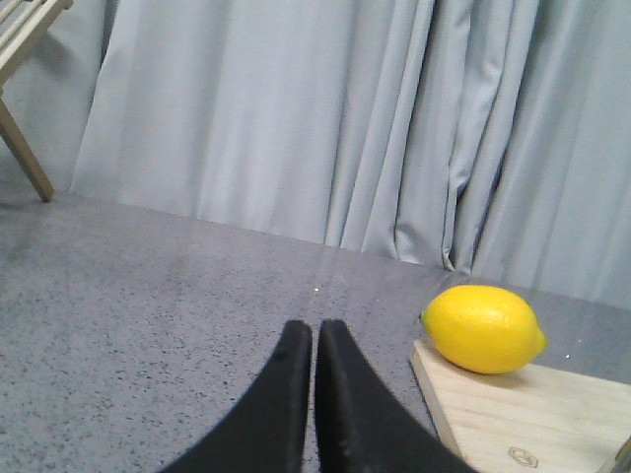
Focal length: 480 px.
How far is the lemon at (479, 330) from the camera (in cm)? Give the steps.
Real size: about 7.5 cm
Endpoints: (441, 354), (526, 302)
Apparent size = sqrt((526 - 441)^2 + (354 - 302)^2) = 100 px
Distance = focal length * real size / apparent size = 480 * 7.5 / 100 = 36.0 cm
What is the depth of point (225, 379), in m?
0.333
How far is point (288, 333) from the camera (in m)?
0.103
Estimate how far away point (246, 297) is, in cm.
48.0
